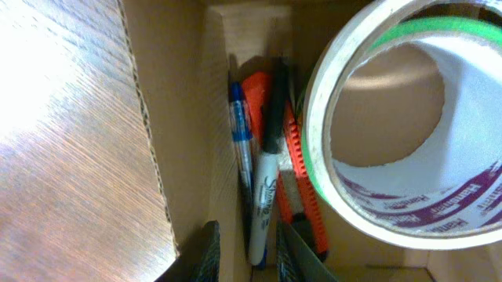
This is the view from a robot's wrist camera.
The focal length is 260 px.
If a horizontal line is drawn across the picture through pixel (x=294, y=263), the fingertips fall above it.
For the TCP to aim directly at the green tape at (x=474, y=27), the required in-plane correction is 7.9 centimetres right and 7.0 centimetres up.
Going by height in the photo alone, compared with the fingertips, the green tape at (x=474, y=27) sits higher.
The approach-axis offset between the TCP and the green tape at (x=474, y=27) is 2.6 centimetres.
